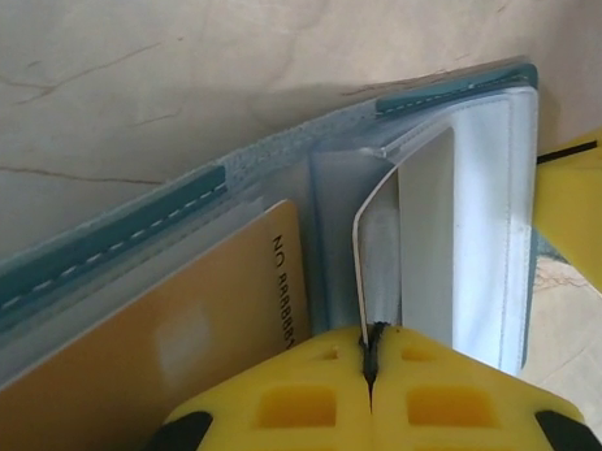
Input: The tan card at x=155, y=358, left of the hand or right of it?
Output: Left.
